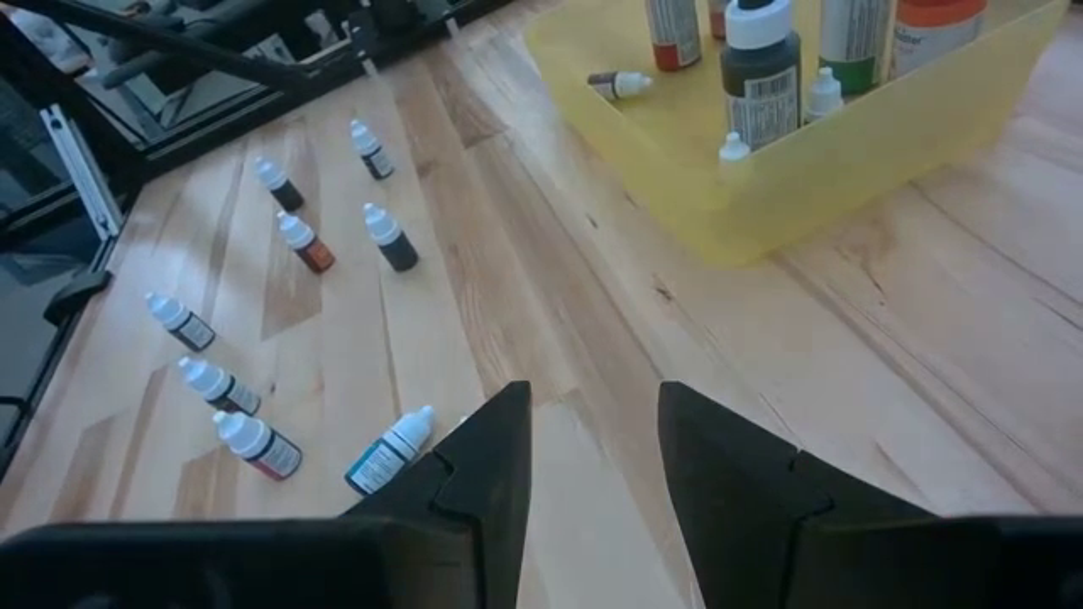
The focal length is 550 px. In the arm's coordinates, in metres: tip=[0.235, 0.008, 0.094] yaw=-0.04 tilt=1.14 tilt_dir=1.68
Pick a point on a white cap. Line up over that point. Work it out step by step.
White cap: pixel (824, 92)
Where the gripper would land: (671, 577)
Error right in the picture ≈ 0.113 m
Error up in the picture ≈ 0.204 m
Picture right, in the arm's axes = (cos(yaw), sin(yaw)) = (cos(-0.04), sin(-0.04)) = (0.999, -0.040)
Picture up, in the arm's axes = (-sin(yaw), cos(yaw)) = (0.040, 0.999)
Move = error right × picture right + error up × picture up = 0.113 × (0.999, -0.040) + 0.204 × (0.040, 0.999) = (0.121, 0.199) m
New position = tip + move = (0.235, 0.008) + (0.121, 0.199) = (0.356, 0.207) m
Length of the move = √(0.121² + 0.199²) = 0.233 m
Lined up before moving (within 0.02 m)? 0.233 ≥ 0.02, so no
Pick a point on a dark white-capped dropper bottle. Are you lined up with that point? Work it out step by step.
Dark white-capped dropper bottle: pixel (384, 230)
Where the gripper would land: (671, 577)
Error right in the picture ≈ -0.141 m
Error up in the picture ≈ 0.204 m
Picture right, in the arm's axes = (cos(yaw), sin(yaw)) = (cos(-0.04), sin(-0.04)) = (0.999, -0.040)
Picture up, in the arm's axes = (-sin(yaw), cos(yaw)) = (0.040, 0.999)
Move = error right × picture right + error up × picture up = -0.141 × (0.999, -0.040) + 0.204 × (0.040, 0.999) = (-0.133, 0.209) m
New position = tip + move = (0.235, 0.008) + (-0.133, 0.209) = (0.102, 0.217) m
Length of the move = √((-0.133)² + 0.209²) = 0.248 m
Lined up (within 0.02 m)? 0.248 ≥ 0.02, so no
